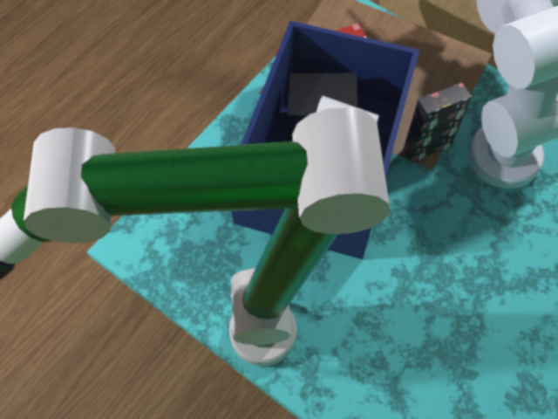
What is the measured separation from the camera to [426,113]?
117.5 cm

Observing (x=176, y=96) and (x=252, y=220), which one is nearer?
(x=252, y=220)

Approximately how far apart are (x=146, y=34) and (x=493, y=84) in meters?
1.534

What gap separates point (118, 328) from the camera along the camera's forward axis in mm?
1984

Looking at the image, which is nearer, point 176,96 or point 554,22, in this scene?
point 554,22

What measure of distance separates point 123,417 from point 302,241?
4.421 feet

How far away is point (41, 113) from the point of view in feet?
7.710

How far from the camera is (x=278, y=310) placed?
947 mm

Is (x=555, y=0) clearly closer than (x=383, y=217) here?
No

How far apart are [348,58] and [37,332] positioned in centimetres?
130.2

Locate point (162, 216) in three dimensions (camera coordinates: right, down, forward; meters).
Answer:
(-0.229, 0.013, 1.275)

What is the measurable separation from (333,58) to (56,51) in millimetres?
1540

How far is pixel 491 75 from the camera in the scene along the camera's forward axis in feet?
4.675

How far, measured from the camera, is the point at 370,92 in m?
1.381

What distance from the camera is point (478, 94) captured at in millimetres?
1402

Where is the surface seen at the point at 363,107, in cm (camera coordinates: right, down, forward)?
(18.0, -21.7, 138.4)

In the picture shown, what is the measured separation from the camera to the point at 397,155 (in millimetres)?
1333
